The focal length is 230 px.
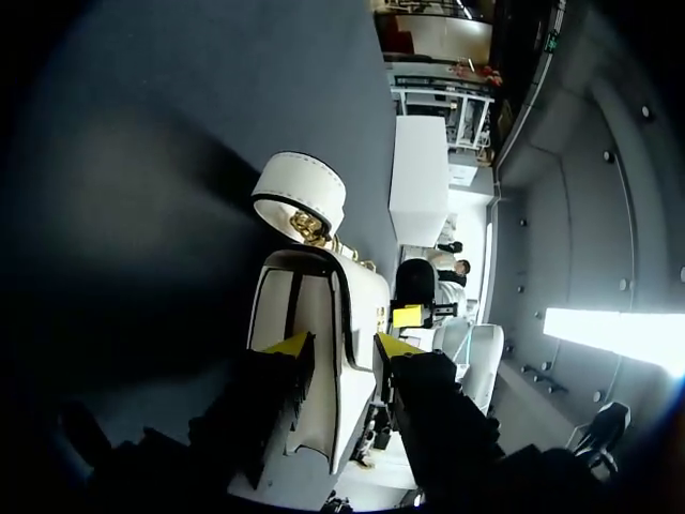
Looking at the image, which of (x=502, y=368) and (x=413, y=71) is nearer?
(x=413, y=71)

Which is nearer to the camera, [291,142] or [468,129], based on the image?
[291,142]

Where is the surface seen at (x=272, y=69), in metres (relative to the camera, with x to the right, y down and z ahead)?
(-0.043, -0.113, 0.099)

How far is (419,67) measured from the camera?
246.0 centimetres

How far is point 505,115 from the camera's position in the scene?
10.212 feet

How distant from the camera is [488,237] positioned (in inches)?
197.63

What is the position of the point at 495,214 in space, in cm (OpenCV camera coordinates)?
(389.8, -102.8, 477.4)

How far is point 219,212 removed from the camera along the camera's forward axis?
0.304ft

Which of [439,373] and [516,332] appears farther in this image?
[516,332]

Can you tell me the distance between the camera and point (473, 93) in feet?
7.552

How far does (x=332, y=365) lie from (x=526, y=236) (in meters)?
5.237

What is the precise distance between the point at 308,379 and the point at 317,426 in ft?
0.125

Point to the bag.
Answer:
[370,295]

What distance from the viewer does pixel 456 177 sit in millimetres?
4430

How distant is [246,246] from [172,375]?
0.077m

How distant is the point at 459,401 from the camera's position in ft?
0.198

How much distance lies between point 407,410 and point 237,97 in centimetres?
15.3

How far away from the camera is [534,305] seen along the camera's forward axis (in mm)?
3133
